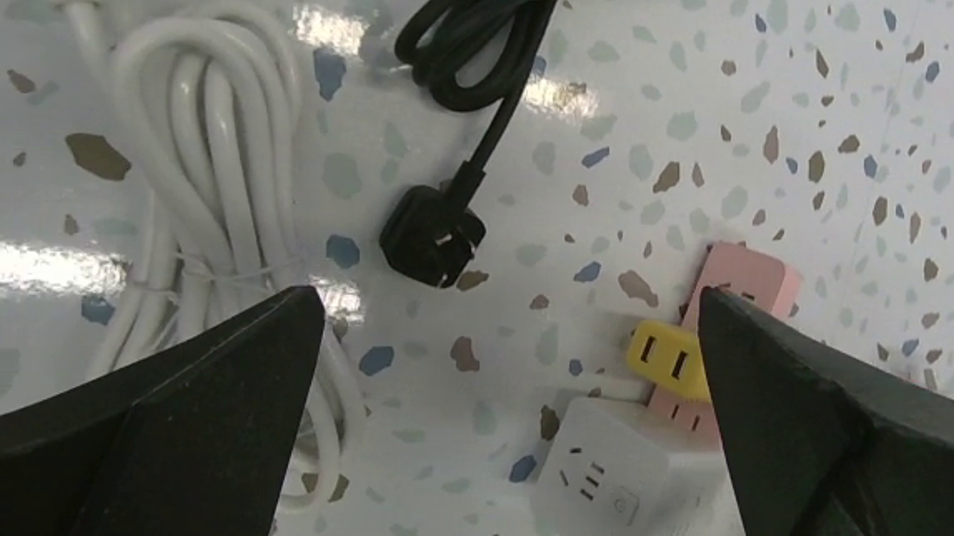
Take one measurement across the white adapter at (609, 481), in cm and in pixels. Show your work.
Physical size ~ 8.1 cm
Opposite edges: (551, 448), (705, 535)
Size in the image = sqrt((705 - 551)**2 + (535 - 448)**2) = 177 px
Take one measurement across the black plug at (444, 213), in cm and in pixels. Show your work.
Physical size ~ 5.0 cm
Opposite edges: (408, 275), (472, 168)
Size in the image = sqrt((472 - 408)**2 + (275 - 168)**2) = 125 px
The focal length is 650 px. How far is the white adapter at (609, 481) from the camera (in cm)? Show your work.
Depth = focal length * physical size / size in the image = 650 * 8.1 / 177 = 29.7 cm
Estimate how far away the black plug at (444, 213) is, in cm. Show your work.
Depth = focal length * physical size / size in the image = 650 * 5.0 / 125 = 26.0 cm
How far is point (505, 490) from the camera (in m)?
0.321
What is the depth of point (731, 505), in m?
0.397
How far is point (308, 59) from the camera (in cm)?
25.1
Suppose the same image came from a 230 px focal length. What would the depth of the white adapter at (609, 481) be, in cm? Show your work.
Depth = focal length * physical size / size in the image = 230 * 8.1 / 177 = 10.5 cm
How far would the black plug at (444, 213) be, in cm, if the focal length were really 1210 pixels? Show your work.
Depth = focal length * physical size / size in the image = 1210 * 5.0 / 125 = 48.4 cm
